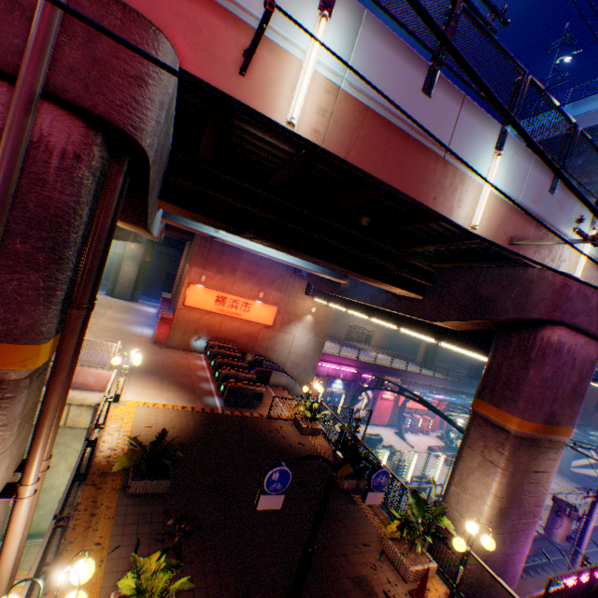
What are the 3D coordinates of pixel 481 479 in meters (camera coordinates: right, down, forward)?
(5.38, 5.33, 8.81)

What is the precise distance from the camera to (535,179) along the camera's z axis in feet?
26.1

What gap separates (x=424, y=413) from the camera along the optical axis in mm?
38375

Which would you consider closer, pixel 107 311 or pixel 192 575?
pixel 192 575

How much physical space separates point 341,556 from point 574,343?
889cm

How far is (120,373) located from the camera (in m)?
14.6

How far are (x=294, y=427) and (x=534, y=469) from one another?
9297 millimetres

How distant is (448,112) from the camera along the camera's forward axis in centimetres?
645

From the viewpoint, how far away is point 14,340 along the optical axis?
11.7 feet

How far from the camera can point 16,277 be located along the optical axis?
137 inches

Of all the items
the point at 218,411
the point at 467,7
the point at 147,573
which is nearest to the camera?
the point at 147,573

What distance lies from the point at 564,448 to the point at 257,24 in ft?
179

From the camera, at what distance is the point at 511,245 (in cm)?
793

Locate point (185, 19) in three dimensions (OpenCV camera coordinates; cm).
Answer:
(-165, -406, 434)

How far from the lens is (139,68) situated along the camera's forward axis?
3.59 metres

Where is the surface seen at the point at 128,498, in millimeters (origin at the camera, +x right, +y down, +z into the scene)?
(-4456, 5212, 7812)

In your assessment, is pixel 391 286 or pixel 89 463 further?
pixel 391 286

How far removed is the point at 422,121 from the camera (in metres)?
6.22

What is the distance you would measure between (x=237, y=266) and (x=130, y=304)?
15.3 metres

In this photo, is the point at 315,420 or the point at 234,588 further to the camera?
the point at 315,420

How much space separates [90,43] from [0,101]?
3.74 ft

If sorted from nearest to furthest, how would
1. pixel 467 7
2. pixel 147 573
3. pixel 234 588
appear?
pixel 147 573 → pixel 234 588 → pixel 467 7

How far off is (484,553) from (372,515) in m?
3.22
